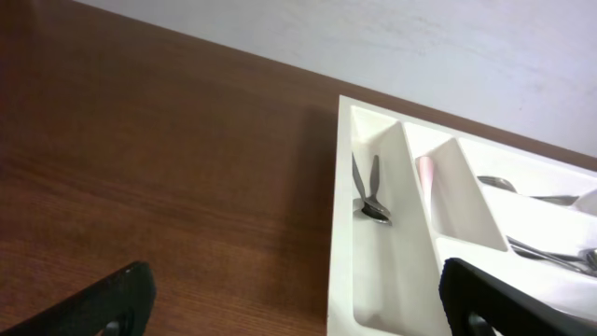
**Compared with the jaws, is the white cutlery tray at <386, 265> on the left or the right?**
Right.

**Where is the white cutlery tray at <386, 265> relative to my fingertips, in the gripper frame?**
Right by 3.3 inches, down by 5.6 inches, forward by 6.0 inches.

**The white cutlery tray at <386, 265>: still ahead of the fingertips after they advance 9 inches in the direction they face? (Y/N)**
N.

